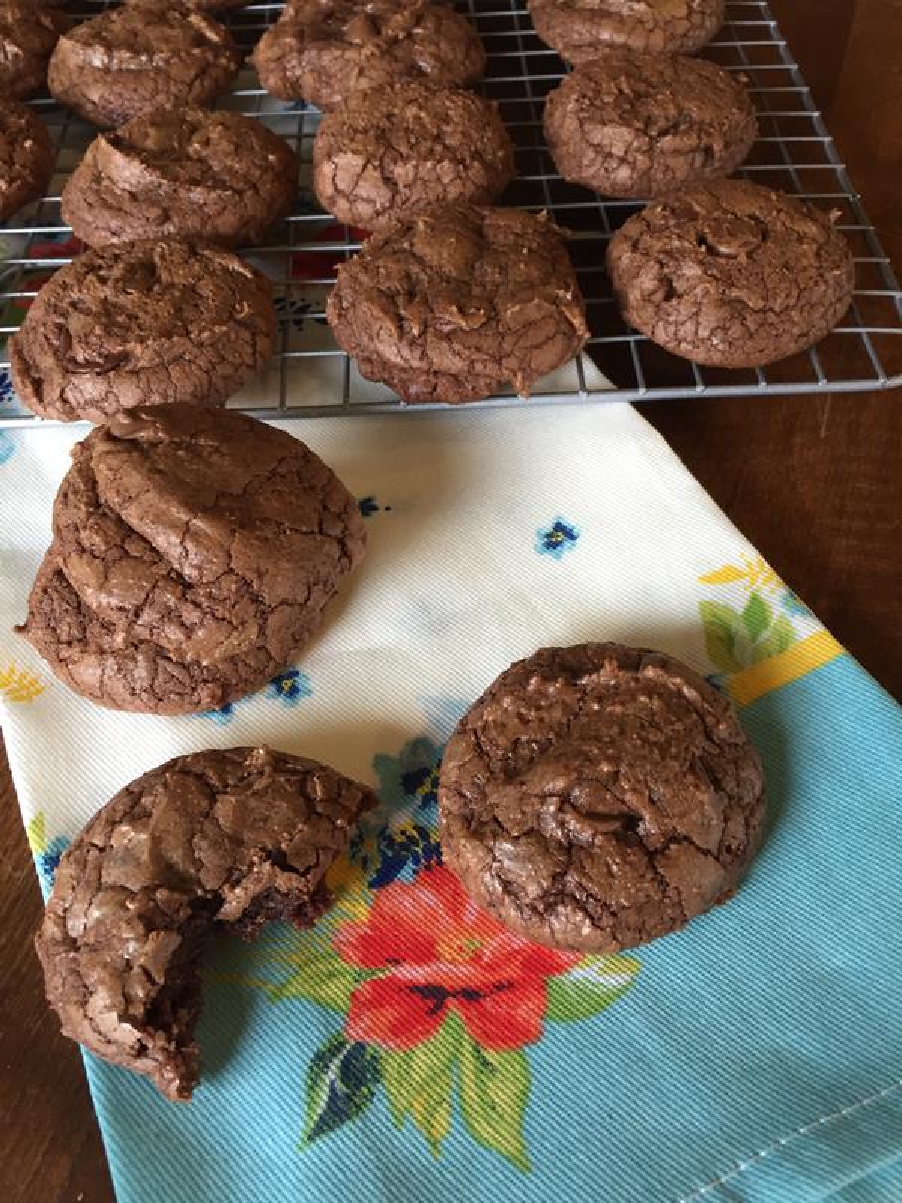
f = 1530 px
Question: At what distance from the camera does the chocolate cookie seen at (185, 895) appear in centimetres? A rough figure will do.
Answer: 30 cm.

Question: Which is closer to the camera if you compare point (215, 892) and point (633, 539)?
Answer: Point (215, 892).

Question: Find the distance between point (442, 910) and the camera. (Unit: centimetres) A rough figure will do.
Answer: 32 cm.

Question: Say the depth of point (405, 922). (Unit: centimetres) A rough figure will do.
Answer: 32 cm.

